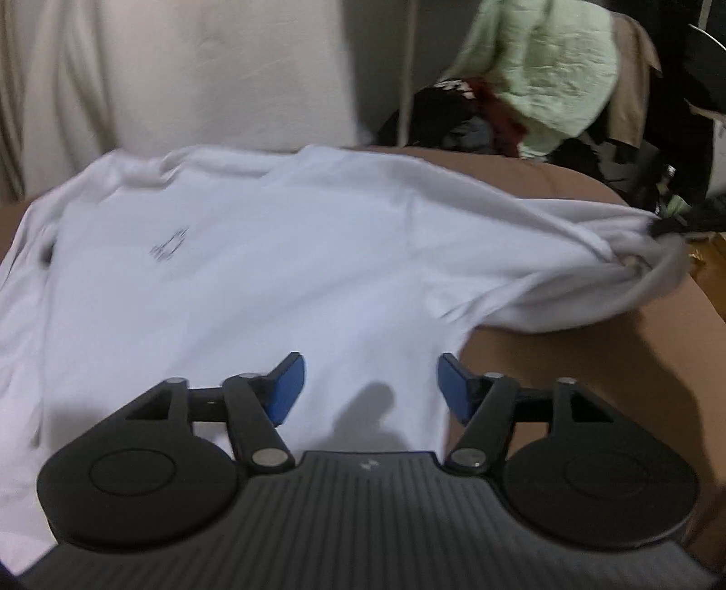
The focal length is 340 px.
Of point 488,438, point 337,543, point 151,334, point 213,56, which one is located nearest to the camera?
point 337,543

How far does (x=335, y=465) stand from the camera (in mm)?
61

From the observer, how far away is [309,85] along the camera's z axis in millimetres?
524

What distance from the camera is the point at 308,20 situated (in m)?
0.44

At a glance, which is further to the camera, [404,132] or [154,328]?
[404,132]

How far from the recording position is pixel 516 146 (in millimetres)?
695

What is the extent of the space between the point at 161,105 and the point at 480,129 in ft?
2.27

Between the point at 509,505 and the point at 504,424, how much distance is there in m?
0.03

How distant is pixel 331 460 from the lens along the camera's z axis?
0.204ft

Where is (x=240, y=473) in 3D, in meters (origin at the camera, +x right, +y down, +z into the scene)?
(-0.025, 0.033, 0.056)

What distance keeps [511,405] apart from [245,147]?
1.975ft

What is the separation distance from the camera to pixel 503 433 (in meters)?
0.07

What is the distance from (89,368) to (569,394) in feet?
0.96

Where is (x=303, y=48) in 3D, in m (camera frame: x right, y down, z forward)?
(-0.114, -0.443, 0.469)

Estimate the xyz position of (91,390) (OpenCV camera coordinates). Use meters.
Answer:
(-0.199, 0.065, 0.178)

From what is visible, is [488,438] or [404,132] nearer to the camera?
[488,438]

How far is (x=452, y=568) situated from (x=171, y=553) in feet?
0.14

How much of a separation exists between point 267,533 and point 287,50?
63.3cm

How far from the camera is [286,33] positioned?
432 millimetres

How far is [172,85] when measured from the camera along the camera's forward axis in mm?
404

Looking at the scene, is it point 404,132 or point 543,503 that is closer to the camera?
point 543,503

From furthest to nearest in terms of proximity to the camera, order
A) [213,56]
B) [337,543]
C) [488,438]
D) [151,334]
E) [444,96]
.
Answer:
[444,96] > [213,56] > [151,334] > [488,438] > [337,543]

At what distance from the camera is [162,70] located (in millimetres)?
381
